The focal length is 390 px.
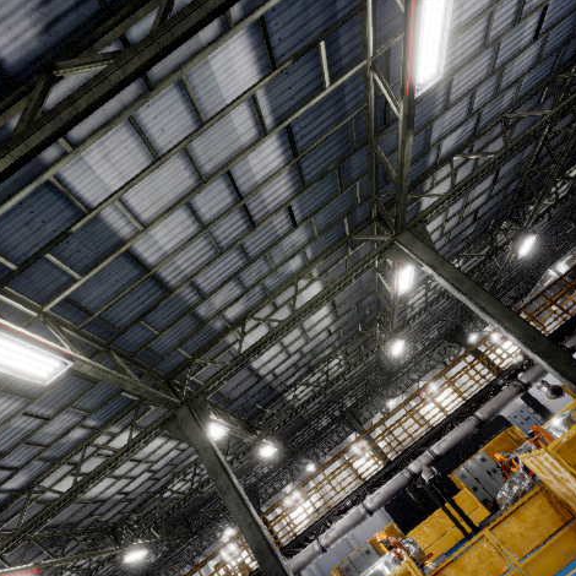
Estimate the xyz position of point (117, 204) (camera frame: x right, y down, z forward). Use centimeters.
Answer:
(-282, -137, 626)

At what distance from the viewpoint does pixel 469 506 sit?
64.8 feet

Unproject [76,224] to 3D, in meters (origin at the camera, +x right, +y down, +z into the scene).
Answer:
(-3.40, -1.00, 6.03)

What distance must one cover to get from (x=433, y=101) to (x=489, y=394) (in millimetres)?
10541

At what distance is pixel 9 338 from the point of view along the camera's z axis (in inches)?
195

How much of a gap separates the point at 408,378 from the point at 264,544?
2907cm

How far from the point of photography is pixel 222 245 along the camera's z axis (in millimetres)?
8659

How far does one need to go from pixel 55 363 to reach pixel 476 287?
9224mm

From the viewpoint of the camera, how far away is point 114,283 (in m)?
7.41

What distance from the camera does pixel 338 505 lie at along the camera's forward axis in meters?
14.2

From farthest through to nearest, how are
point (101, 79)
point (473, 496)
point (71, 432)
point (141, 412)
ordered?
point (473, 496), point (141, 412), point (71, 432), point (101, 79)

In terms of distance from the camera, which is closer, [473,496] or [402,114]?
[402,114]

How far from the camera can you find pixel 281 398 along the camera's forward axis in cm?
1837

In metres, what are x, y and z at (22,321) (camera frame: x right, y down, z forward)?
(-4.81, 0.61, 6.60)

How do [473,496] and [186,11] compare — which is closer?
[186,11]

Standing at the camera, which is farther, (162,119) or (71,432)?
(71,432)

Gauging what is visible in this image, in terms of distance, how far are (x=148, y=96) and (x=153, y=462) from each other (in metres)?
13.3

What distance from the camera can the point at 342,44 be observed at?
23.7ft

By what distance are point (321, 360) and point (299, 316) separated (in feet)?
25.4

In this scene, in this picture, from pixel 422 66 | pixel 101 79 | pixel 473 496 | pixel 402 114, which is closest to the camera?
pixel 101 79

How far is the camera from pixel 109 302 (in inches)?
299

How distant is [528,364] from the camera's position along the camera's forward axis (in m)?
15.3

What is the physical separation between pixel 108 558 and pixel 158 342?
1289cm
